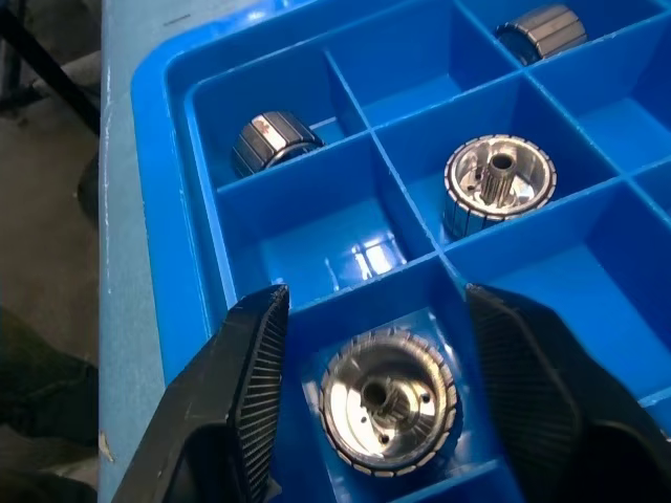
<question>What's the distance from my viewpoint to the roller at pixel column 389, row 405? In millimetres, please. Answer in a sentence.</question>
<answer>From the viewpoint of this photo, the roller at pixel column 389, row 405 is 107 millimetres away.</answer>
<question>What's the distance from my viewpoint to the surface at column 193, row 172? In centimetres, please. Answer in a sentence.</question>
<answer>The surface at column 193, row 172 has a depth from the camera of 13.7 centimetres.</answer>
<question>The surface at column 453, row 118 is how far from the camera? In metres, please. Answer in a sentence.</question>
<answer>From the lens, the surface at column 453, row 118 is about 0.141 metres away.</answer>
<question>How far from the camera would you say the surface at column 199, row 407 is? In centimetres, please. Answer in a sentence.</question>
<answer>Looking through the camera, the surface at column 199, row 407 is about 6.3 centimetres away.</answer>
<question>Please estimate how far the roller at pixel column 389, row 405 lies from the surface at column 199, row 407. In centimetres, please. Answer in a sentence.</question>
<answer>As the crow flies, the roller at pixel column 389, row 405 to the surface at column 199, row 407 is 5.8 centimetres.</answer>
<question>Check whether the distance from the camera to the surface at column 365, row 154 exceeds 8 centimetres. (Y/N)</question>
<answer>Y.</answer>
